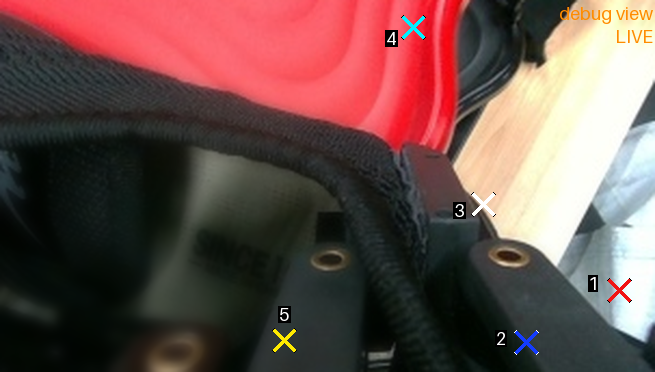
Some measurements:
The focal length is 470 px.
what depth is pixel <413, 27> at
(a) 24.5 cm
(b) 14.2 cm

a

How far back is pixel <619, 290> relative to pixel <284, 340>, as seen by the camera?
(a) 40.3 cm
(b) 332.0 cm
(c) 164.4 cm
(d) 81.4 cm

a

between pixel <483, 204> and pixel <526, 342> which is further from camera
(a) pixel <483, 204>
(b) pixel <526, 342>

a

